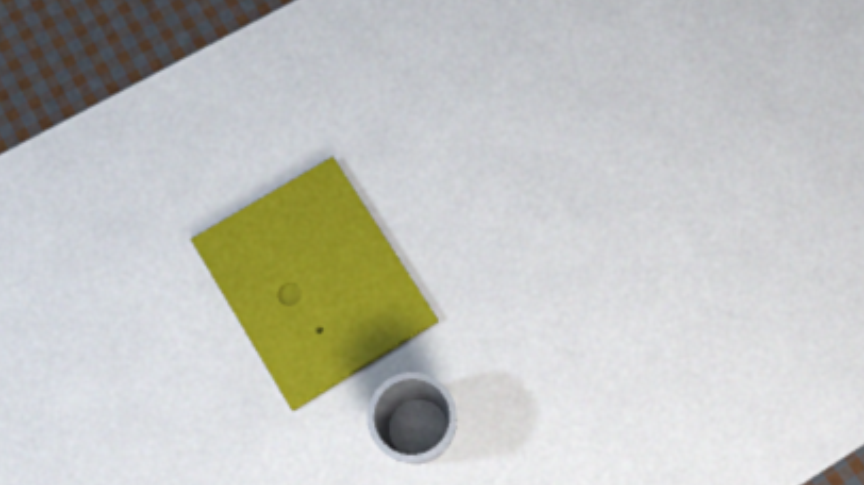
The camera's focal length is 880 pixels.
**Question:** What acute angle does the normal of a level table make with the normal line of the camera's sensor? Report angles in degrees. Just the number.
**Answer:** 18

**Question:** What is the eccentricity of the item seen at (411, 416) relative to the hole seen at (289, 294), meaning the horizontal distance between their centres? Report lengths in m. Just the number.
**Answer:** 0.158

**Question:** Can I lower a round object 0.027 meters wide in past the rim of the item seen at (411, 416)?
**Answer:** Yes.

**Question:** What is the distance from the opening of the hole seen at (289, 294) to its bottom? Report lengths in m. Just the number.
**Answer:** 0.005

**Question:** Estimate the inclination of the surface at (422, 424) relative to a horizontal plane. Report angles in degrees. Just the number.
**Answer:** 0

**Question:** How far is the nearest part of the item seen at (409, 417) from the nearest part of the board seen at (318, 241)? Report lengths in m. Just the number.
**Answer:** 0.039

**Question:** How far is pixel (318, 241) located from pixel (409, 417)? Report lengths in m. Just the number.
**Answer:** 0.172

